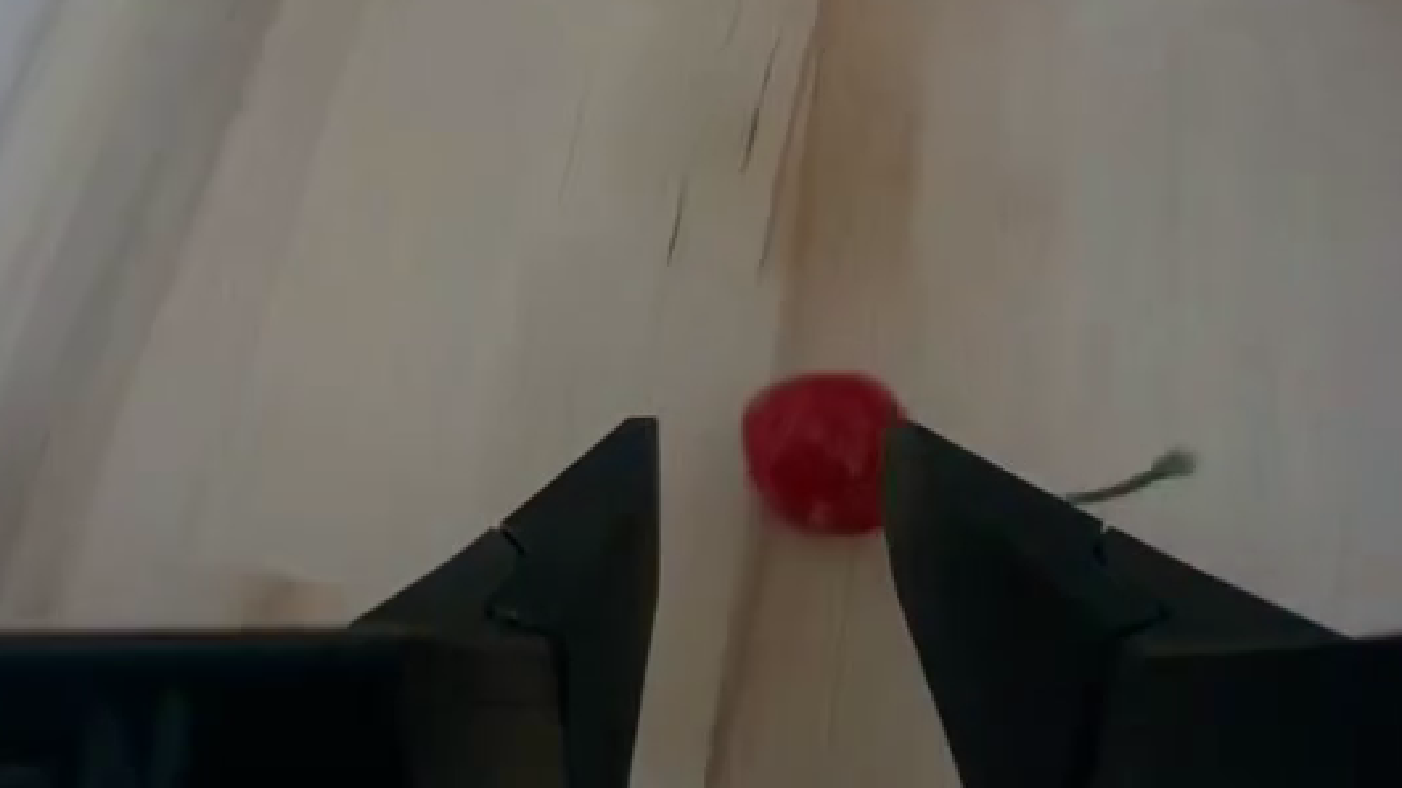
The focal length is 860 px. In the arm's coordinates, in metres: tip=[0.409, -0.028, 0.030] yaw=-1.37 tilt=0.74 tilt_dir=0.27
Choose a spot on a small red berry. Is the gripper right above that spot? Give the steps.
Small red berry: at (824, 453)
Where the gripper would land: (767, 509)
Gap right in the picture ≈ 0.009 m
Gap up in the picture ≈ 0.007 m
Picture right, in the arm's axes = (cos(yaw), sin(yaw)) = (cos(-1.37), sin(-1.37)) = (0.199, -0.980)
Picture up, in the arm's axes = (-sin(yaw), cos(yaw)) = (0.980, 0.199)
Move = gap right · picture right + gap up · picture up = 0.009 · (0.199, -0.980) + 0.007 · (0.980, 0.199) = (0.009, -0.007) m
Goal = tip + move = (0.409, -0.028) + (0.009, -0.007) = (0.418, -0.035) m
Length of the move = √(0.009² + (-0.007)²) = 0.011 m
Lined up (within 0.02 m)? 0.011 < 0.02, so yes
